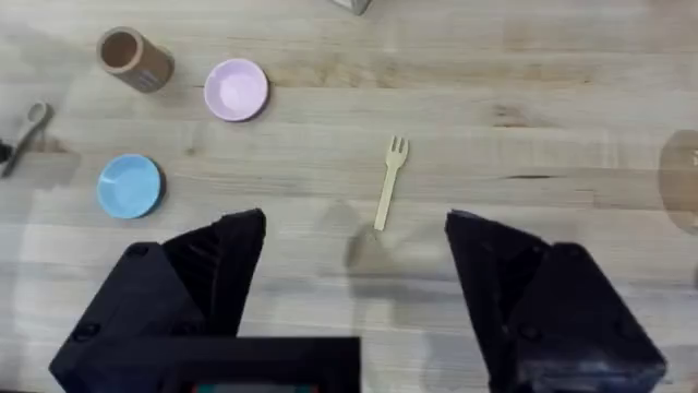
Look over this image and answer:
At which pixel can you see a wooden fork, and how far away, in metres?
(388,179), 0.462 metres

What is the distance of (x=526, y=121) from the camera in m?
0.462

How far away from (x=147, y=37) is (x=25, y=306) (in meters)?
0.365

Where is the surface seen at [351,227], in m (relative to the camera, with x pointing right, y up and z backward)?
(-0.002, -0.043, -0.463)

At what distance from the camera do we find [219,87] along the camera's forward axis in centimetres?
49.4

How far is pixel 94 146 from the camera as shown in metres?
0.503

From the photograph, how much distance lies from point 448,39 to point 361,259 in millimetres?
283

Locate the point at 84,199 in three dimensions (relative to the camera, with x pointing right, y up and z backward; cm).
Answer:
(-33.4, -1.0, -49.5)

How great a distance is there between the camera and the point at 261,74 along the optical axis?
0.485m

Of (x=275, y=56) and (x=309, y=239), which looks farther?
(x=275, y=56)

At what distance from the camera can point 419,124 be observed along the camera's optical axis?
0.472 metres

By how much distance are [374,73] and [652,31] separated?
327mm

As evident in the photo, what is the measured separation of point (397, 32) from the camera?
490 millimetres

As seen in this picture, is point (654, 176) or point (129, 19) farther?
point (129, 19)

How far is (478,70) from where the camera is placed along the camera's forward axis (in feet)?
1.558

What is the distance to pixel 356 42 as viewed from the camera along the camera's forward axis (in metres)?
0.492

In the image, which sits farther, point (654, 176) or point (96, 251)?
point (96, 251)

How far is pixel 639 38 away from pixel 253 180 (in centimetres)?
48.3
